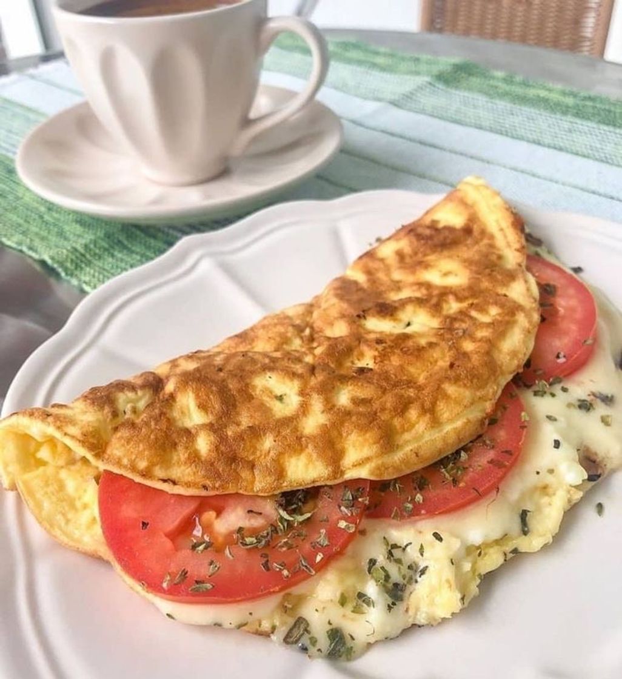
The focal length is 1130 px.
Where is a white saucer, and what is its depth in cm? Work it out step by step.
Position in the image: (130, 196)
Edges: (19, 174), (337, 150)
Size in pixels = √((337 − 19)² + (174 − 150)²) = 319 px
True size ≈ 13.8 cm
Distance from the camera = focal length × true size / size in pixels = 1130 × 13.8 / 319 = 48.9 cm
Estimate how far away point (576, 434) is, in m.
0.351
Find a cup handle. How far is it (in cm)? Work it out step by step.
Position in the image: (310, 85)
Edges: (238, 154), (309, 22)
Size in pixels = √((309 − 238)² + (154 − 22)²) = 150 px
True size ≈ 6.4 cm
Distance from the camera = focal length × true size / size in pixels = 1130 × 6.4 / 150 = 48.2 cm
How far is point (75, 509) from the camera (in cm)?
33.9
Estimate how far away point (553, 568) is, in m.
0.333
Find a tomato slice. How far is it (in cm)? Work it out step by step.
Position in the image: (225, 537)
Edges: (107, 541), (356, 533)
Size in pixels = √((356 − 107)² + (541 − 533)²) = 249 px
True size ≈ 7.2 cm
Distance from the camera = focal length × true size / size in pixels = 1130 × 7.2 / 249 = 32.7 cm
